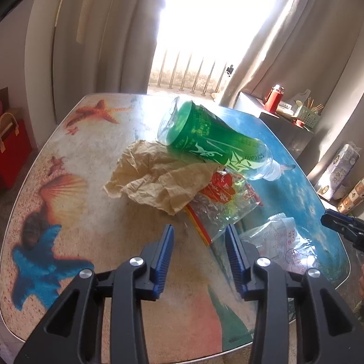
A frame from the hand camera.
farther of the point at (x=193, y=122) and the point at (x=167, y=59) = the point at (x=167, y=59)
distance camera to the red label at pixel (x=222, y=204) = 9 inches
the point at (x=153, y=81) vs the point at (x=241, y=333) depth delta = 70 inches
